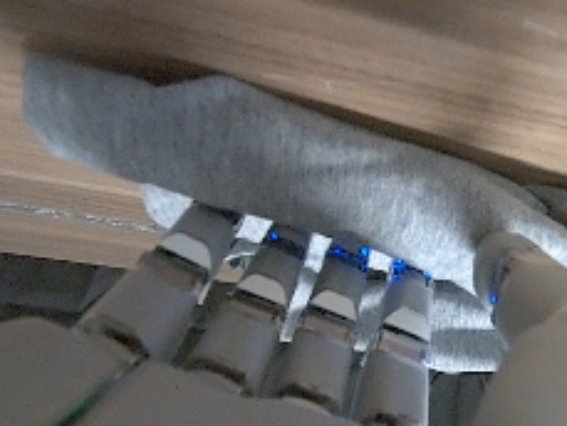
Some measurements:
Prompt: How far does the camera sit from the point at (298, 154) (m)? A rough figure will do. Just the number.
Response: 0.13

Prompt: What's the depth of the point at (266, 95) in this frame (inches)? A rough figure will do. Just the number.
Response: 5

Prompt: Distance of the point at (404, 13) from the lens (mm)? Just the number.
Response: 110

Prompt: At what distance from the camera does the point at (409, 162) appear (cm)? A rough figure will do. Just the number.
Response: 13

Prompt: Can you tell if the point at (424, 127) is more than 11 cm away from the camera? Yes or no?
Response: yes

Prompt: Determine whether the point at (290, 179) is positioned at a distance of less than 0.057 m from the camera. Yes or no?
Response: no

